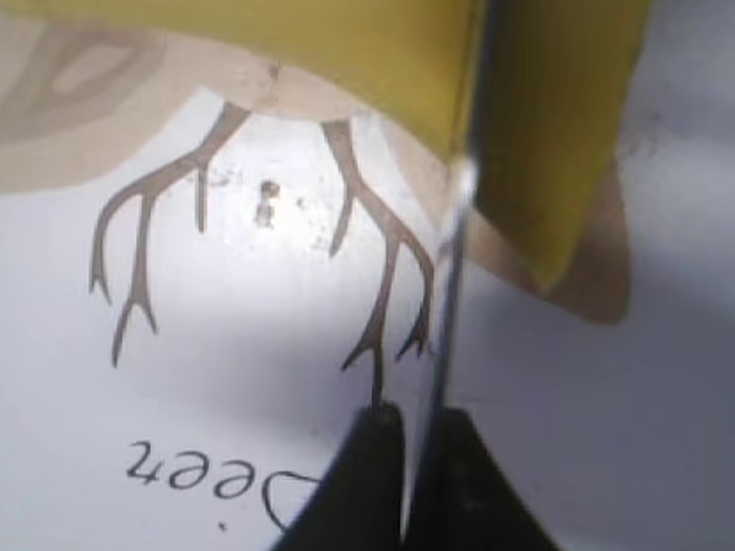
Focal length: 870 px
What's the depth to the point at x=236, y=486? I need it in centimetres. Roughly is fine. 17 cm
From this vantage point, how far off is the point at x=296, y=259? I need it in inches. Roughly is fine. 6 in
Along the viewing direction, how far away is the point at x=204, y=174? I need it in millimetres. 159 mm
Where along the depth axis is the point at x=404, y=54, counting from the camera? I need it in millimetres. 119 mm
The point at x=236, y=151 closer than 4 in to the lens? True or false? False
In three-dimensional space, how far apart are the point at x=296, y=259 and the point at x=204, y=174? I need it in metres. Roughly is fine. 0.02 m
